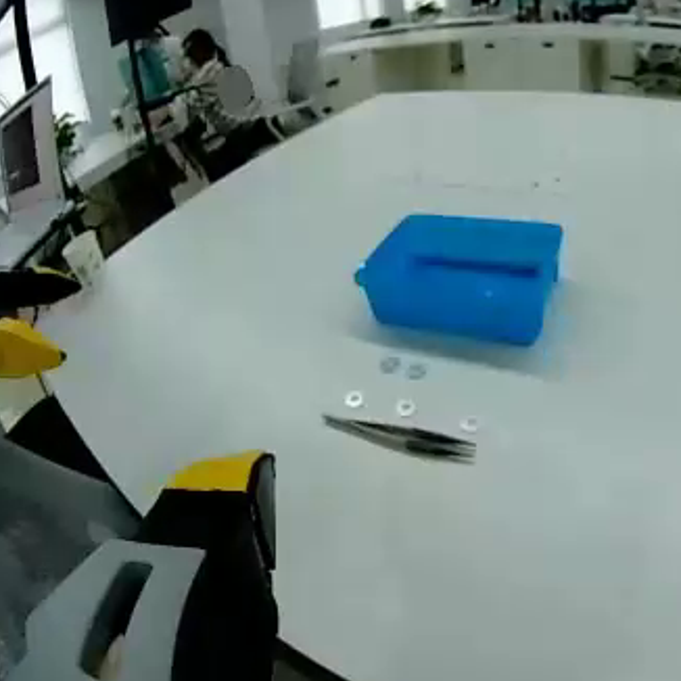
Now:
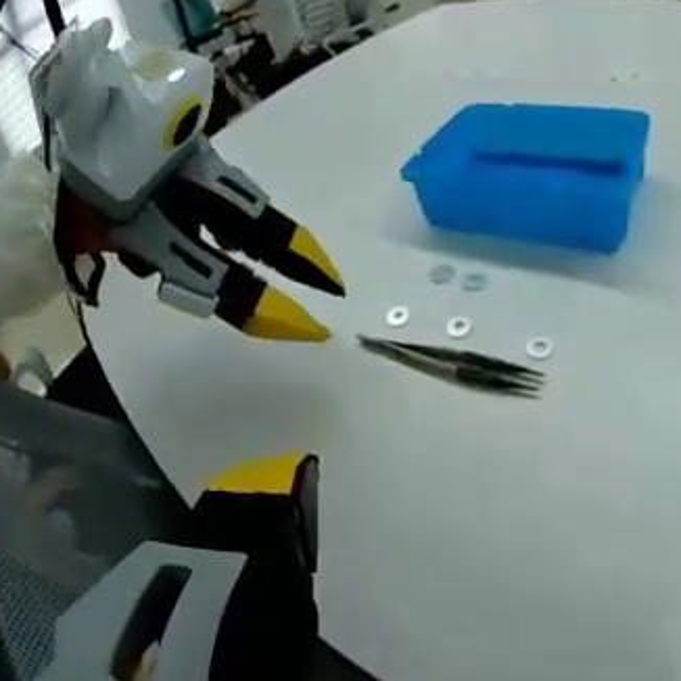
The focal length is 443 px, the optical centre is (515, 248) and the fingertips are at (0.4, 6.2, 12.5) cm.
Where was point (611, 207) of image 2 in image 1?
[528, 307]
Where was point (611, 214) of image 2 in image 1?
[528, 313]
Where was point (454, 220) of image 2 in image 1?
[398, 318]
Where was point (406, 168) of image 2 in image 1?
[358, 274]
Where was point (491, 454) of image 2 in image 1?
[437, 506]
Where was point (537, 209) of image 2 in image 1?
[469, 311]
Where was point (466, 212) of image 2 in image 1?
[409, 311]
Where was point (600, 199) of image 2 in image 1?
[520, 300]
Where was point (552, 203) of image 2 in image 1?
[480, 304]
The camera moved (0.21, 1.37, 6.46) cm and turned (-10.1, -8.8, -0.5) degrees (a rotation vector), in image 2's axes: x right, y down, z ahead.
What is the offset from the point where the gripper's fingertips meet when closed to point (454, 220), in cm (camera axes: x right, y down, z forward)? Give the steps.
Same point in image 1: (398, 318)
Lens distortion: too large to triangulate
Estimated depth ≈ 33.3 cm
Right of the camera = (x - centre x) × depth / focal length = (454 - 515) × 33.3 / 443 = -4.6 cm
Down from the camera = (y - centre y) × depth / focal length = (220 - 248) × 33.3 / 443 = -2.1 cm
Offset = (right, down, depth) - fingertips = (-4.6, -2.1, 33.3) - (0.4, 6.2, 12.5) = (-5.0, -8.3, 20.8) cm
Would closing now pinch that exact spot? no
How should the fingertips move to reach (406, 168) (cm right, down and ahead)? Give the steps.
Same point in image 1: (358, 274)
Lens distortion: too large to triangulate
Estimated depth ≈ 32.3 cm
Right of the camera ≈ -8.2 cm
Down from the camera ≈ -6.1 cm
Offset = (right, down, depth) - fingertips = (-8.2, -6.1, 32.3) - (0.4, 6.2, 12.5) = (-8.6, -12.3, 19.8) cm
Would closing now pinch that exact spot? no
